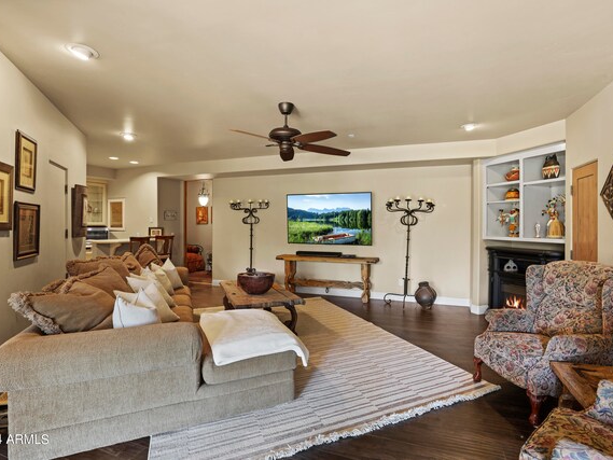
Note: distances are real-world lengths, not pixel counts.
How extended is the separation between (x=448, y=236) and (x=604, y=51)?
3.60m

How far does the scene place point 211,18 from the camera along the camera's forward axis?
6.75 ft

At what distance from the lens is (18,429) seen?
1.83 metres

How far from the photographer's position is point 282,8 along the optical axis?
76.2 inches

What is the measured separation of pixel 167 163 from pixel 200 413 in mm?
5724

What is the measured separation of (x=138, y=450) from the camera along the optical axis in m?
2.01

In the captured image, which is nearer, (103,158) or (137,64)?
(137,64)

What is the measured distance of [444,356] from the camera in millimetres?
3379

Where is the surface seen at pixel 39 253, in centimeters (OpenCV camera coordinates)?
(-255, 23, 331)

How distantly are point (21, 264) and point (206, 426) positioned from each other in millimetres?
2100

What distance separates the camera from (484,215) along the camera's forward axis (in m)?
5.06

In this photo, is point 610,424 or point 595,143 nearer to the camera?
point 610,424

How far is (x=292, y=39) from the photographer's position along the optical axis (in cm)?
227

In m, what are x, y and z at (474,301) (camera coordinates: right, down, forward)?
(2.62, 1.10, 5.14)

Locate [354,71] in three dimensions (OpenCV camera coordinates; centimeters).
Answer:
(40, -129, 274)

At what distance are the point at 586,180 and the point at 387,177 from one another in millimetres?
3044

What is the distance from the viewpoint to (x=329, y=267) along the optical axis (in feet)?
21.0

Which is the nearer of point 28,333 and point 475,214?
point 28,333

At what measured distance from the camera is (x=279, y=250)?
6796 mm

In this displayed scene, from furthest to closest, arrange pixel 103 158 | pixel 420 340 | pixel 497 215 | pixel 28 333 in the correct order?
pixel 103 158, pixel 497 215, pixel 420 340, pixel 28 333

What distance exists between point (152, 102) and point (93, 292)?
2113 mm

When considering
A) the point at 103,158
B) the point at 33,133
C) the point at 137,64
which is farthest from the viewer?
the point at 103,158

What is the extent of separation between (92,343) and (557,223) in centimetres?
483
